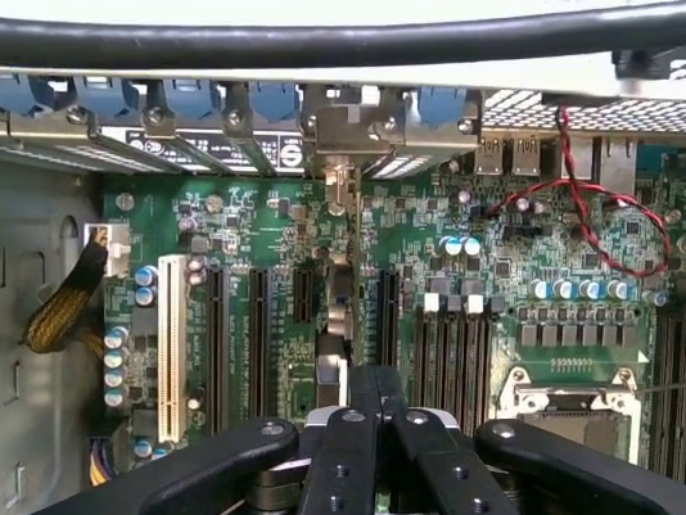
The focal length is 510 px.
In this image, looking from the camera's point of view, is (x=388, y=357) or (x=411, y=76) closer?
(x=411, y=76)

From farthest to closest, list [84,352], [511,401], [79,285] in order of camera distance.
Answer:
[511,401] → [84,352] → [79,285]

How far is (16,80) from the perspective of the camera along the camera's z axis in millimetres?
112

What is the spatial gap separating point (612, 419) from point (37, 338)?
265 millimetres

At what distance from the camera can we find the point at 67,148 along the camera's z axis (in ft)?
0.484

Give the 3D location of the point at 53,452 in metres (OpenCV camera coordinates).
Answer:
(-0.123, 0.083, 0.211)

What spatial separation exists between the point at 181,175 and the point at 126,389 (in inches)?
4.20

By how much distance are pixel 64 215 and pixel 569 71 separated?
206 millimetres

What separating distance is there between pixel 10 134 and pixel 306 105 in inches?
3.02

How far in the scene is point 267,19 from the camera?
0.088m

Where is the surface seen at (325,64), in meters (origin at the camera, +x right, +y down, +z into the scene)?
(-0.003, -0.032, 0.084)

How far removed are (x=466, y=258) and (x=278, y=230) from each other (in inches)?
3.70

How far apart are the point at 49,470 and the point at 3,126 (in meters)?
0.153

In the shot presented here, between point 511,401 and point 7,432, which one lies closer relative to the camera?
point 7,432

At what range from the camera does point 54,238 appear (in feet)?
0.690

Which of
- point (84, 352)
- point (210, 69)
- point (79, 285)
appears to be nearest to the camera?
point (210, 69)

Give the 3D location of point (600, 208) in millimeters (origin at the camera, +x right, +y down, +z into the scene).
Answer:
(129, -25, 254)

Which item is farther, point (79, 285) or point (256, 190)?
point (256, 190)

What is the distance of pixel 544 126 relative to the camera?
0.679 feet

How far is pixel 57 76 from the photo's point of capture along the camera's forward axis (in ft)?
0.396

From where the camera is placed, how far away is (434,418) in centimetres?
11.8

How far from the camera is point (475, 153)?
23.0 centimetres

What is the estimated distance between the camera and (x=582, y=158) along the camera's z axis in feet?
0.731
